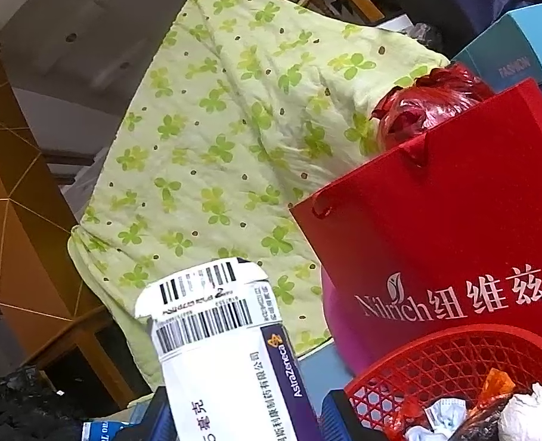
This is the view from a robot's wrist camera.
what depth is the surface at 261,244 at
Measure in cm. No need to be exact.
125
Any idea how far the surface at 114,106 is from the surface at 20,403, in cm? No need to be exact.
340
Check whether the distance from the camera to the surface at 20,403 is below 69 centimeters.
no
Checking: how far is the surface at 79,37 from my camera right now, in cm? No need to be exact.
252
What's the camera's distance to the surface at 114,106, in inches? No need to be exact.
143
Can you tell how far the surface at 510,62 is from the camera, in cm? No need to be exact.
44
